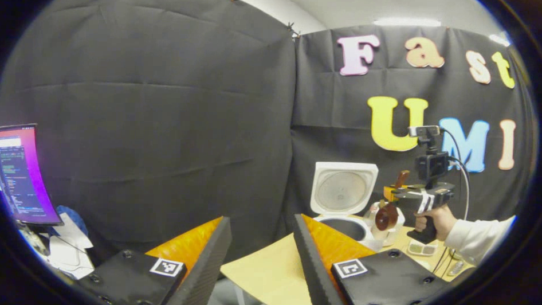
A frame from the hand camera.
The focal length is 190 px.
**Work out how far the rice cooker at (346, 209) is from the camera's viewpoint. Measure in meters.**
I'd estimate 0.73 meters.

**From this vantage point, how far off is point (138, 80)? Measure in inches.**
It's 22 inches away.

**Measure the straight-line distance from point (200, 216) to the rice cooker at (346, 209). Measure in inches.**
Roughly 28 inches.

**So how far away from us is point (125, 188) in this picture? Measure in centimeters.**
I'd estimate 57 centimeters.

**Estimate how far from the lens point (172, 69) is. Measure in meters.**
Roughly 0.65 meters from the viewpoint.

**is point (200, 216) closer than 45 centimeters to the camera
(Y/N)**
N

